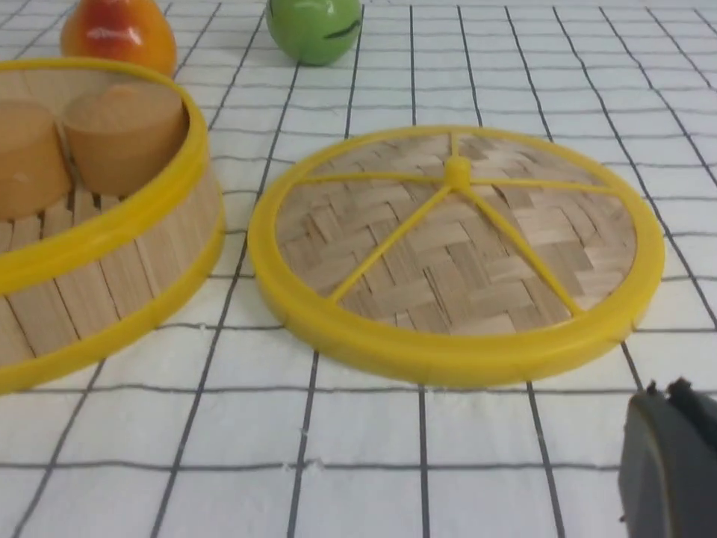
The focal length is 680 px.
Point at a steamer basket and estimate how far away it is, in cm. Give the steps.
Pixel: (457, 247)
Edge pixels: (248, 236), (660, 276)
Size in the image = sqrt((660 - 248)^2 + (276 - 236)^2) = 414 px
True size: about 20.8 cm
Distance = focal length * true size / size in the image = 680 * 20.8 / 414 = 34.2 cm
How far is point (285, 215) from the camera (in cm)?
36.7
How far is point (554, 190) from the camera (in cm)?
36.8
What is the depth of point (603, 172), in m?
0.403
